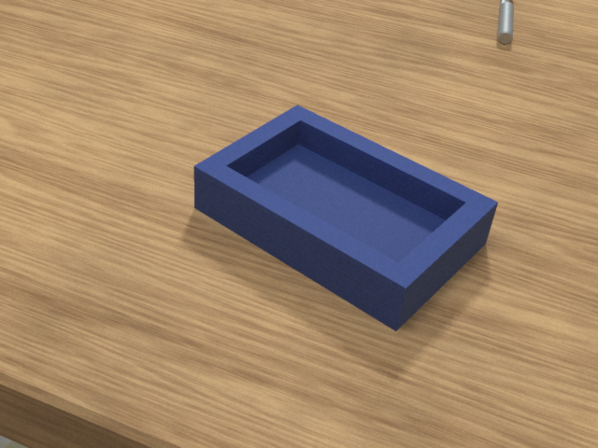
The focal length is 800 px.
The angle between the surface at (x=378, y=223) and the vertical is 90 degrees.
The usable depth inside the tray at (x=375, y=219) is 0.010 m.
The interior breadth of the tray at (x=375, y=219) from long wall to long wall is 0.038 m.
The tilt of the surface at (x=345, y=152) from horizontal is 90 degrees.
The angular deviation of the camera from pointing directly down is 50 degrees.
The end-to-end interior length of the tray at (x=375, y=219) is 0.067 m.
